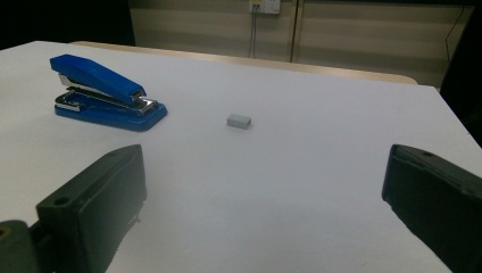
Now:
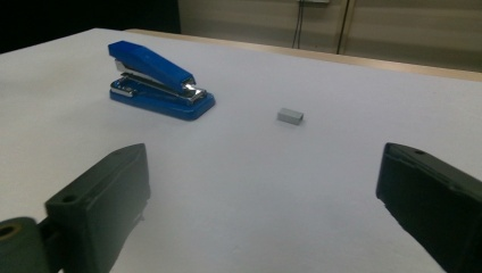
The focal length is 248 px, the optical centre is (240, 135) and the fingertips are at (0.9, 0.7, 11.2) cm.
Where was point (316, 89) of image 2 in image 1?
[264, 95]
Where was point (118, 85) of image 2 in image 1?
[64, 100]
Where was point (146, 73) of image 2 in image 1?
[93, 86]
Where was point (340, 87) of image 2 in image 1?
[286, 92]
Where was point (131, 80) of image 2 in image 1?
[78, 94]
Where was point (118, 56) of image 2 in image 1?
[61, 70]
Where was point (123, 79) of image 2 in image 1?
[69, 93]
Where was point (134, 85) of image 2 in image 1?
[82, 99]
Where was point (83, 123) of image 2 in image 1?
[25, 141]
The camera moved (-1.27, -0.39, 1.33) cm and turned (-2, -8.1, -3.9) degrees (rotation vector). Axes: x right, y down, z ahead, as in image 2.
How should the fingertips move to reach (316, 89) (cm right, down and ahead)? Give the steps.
Match in image 1: (264, 95)
Lens distortion: small
With the camera's turn undone = (264, 95) rotated by (2, 8.1, 3.9) degrees = (303, 88)
Parallax in x = 303 − 316 = -13 px
Pixels from centre = 303 − 240 = 63 px
Depth = (focal length × move right − pixels from centre × move ahead) / parallax = (248 × (-1.27) − 63 × 1.33) / (-13) = (-314.96 − 83.79) / (-13) = -398.75 / (-13) = 30.7 cm
Right of the camera = (x − centre x) × depth / focal length = (316 − 240) × 30.7 / 248 = 9.4 cm
Down from the camera = (y − centre y) × depth / focal length = (89 − 135) × 30.7 / 248 = -5.7 cm
Offset = (right, down, depth) − fingertips = (9.4, -5.7, 30.7) − (0.9, 0.7, 11.2) = (8.5, -6.4, 19.5) cm
Would the fingertips close on that exact spot? no
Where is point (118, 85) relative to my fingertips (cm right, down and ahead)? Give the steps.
Match in image 1: (64, 100)
Lens distortion: small
With the camera's turn undone = (64, 100) rotated by (2, 8.1, 3.9) degrees = (114, 84)
Parallax in x = 114 − 118 = -4 px, too small to triangulate
Depth by eye ≈ 29.7 cm
Right of the camera = (x − centre x) × depth / focal length = (118 − 240) × 29.7 / 248 = -14.6 cm
Down from the camera = (y − centre y) × depth / focal length = (85 − 135) × 29.7 / 248 = -6.0 cm
Offset = (right, down, depth) − fingertips = (-14.6, -6.0, 29.7) − (0.9, 0.7, 11.2) = (-15.5, -6.7, 18.5) cm
Would the fingertips close on that exact spot? no
